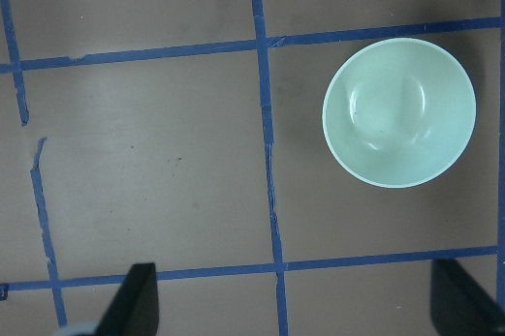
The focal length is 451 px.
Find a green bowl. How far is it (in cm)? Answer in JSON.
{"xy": [399, 111], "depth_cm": 45.0}
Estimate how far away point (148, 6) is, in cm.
43.9
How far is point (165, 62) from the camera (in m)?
0.449
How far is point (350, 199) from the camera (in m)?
0.474
